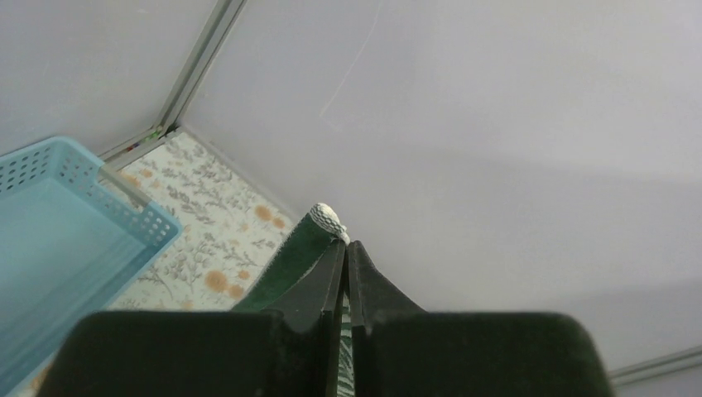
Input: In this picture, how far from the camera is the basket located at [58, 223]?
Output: ~48.9 centimeters
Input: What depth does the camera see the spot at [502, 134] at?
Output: ~64.1 centimeters
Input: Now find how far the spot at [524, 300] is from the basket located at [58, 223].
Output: ~90.2 centimeters
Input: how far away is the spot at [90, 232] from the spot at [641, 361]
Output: ~117.8 centimeters
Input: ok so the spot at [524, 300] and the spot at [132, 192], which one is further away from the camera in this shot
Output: the spot at [524, 300]
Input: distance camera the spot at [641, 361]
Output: ~84.9 centimeters
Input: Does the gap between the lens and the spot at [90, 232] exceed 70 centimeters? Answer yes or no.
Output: no
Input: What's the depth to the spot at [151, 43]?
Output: ~51.7 centimeters
